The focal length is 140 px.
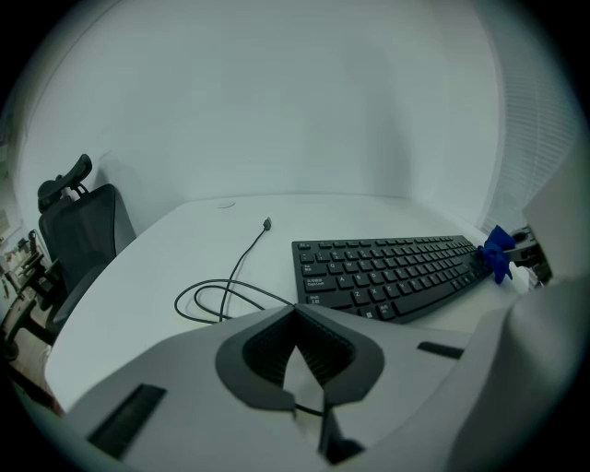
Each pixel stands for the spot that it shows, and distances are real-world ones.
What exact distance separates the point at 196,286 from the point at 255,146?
439 mm

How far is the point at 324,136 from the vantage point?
0.405 meters

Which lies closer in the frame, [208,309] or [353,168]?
[208,309]

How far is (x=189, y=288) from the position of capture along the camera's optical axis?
0.158 metres

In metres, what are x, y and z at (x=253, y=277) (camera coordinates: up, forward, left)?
(-0.057, 0.185, 0.058)

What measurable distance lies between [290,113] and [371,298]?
524 millimetres

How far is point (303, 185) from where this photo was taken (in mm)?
482

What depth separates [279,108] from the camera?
349 mm

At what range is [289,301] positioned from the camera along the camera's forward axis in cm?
15.4

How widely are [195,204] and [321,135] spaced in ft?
1.656

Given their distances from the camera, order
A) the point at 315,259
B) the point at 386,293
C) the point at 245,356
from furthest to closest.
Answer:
1. the point at 315,259
2. the point at 386,293
3. the point at 245,356

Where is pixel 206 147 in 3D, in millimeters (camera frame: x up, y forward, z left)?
(302, 380, 306)

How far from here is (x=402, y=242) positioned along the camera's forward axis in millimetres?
215

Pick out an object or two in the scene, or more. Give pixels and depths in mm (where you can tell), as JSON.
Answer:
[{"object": "thin black cable", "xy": [229, 283]}, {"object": "keyboard", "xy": [387, 272], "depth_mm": 161}]

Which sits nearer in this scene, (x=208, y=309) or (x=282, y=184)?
(x=208, y=309)

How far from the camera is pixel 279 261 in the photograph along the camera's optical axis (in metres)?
0.213

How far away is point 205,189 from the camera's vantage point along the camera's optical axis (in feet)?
1.472

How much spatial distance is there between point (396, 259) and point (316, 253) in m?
0.123
